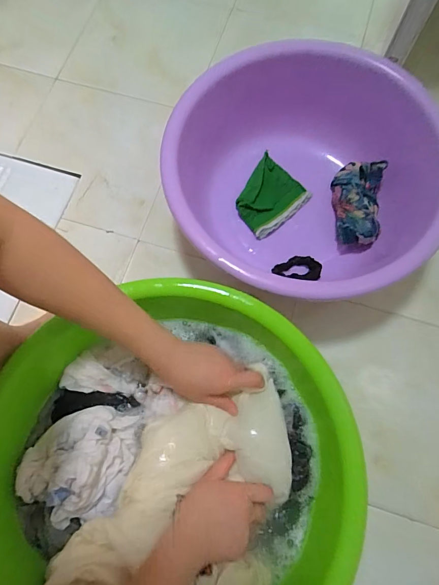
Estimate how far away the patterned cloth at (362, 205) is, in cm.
64.4
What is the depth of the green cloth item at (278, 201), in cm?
68.6
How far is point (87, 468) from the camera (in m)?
0.431
